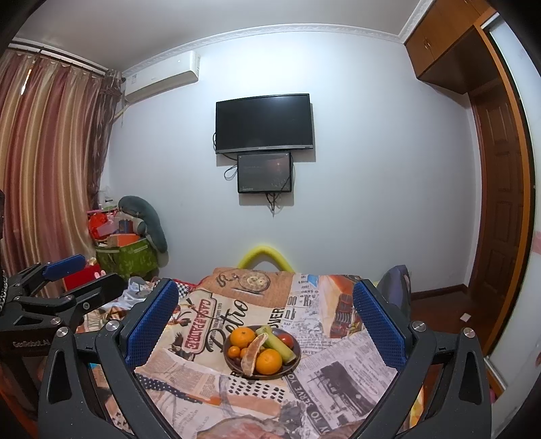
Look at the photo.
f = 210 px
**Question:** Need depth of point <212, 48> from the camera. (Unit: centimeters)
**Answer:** ~138.2 centimeters

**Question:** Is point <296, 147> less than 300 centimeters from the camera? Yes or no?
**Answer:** yes

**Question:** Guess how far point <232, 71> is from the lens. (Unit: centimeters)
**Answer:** ~140.8 centimeters

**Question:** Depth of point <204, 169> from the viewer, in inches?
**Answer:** ~62.2 inches

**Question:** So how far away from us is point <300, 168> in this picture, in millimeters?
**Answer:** ~1466 millimeters

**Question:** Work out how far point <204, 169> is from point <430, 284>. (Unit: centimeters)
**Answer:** ~226.1 centimeters

